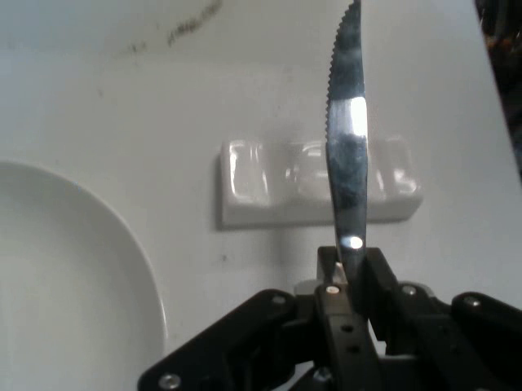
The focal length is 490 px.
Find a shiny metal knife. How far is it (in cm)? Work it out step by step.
Pixel: (347, 126)
Edge pixels: (326, 145), (366, 145)
Apparent size = 366 - 326 = 40 px
Physical size ≈ 1.4 cm
Distance from the camera = focal length * physical size / apparent size = 490 * 1.4 / 40 = 17.1 cm
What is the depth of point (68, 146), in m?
0.272
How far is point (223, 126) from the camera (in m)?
0.286
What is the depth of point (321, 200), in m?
0.251
